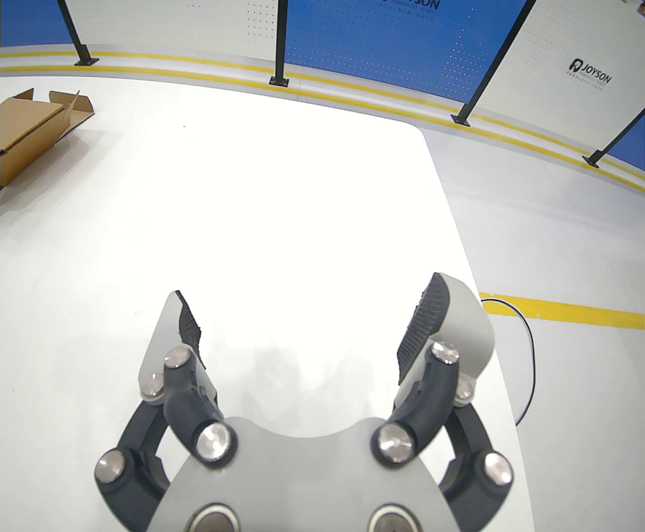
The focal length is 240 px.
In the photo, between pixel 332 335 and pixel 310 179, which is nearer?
pixel 332 335

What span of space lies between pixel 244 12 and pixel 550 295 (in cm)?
239.5

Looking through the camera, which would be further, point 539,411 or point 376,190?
point 539,411

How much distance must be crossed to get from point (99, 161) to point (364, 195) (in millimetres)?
322

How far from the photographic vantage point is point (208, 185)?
282 mm

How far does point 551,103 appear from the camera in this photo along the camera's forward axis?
5.679 ft

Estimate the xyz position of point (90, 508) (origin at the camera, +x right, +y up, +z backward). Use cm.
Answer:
(-13.0, -14.0, -13.0)

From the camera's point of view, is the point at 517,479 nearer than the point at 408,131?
Yes

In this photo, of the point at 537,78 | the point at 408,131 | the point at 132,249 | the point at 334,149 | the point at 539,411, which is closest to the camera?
the point at 132,249

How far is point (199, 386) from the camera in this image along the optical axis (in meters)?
0.07

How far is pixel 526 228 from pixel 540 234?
9.4cm

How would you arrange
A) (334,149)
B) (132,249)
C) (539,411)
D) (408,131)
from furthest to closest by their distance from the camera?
(539,411)
(408,131)
(334,149)
(132,249)

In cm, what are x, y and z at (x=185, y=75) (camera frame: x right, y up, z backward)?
(-94.1, 141.7, -172.6)

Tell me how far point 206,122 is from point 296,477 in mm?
420

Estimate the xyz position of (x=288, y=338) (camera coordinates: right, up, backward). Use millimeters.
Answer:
(-20, -59, -200)

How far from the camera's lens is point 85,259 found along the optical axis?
21.3 cm

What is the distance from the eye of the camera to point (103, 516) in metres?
0.13

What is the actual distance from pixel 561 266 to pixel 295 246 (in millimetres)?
1682

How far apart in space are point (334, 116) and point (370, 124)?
64 millimetres

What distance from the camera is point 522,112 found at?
72.04 inches

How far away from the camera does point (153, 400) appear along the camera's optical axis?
0.249ft

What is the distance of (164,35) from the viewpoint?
1.59 metres

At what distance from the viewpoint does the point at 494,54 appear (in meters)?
1.50
